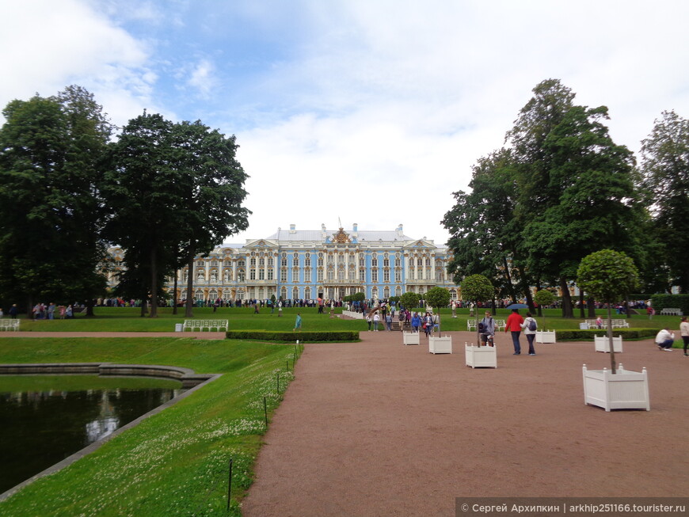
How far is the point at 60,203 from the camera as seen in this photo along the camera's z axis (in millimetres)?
27281

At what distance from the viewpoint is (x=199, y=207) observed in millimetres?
32719

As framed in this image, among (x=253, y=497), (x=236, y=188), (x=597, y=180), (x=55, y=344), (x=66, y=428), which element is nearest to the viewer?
(x=253, y=497)

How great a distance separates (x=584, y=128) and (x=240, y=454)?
3073 centimetres

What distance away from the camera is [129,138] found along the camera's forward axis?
30016mm

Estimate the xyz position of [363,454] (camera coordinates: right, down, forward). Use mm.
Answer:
(230, 2414, 5516)

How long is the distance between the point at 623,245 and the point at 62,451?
30.0 m

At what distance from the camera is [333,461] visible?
17.3 ft

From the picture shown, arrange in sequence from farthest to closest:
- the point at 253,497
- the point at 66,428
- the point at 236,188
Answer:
the point at 236,188
the point at 66,428
the point at 253,497

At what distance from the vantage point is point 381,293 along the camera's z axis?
79.4 metres

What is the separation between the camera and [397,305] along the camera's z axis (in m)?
49.1

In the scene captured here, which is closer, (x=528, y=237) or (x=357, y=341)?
(x=357, y=341)

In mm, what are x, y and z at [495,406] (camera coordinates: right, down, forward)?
(2635, 2586, 7805)

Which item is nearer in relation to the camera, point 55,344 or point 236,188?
point 55,344

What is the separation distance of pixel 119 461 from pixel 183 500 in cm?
318

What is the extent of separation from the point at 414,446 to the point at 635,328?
2372cm

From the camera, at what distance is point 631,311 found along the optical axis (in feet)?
131

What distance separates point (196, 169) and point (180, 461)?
30.0m

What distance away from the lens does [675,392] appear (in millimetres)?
8781

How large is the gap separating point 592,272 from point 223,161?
30425mm

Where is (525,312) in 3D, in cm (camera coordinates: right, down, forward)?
(1631, 485, 4028)

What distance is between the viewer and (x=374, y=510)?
4.03m

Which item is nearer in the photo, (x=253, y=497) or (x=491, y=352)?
(x=253, y=497)
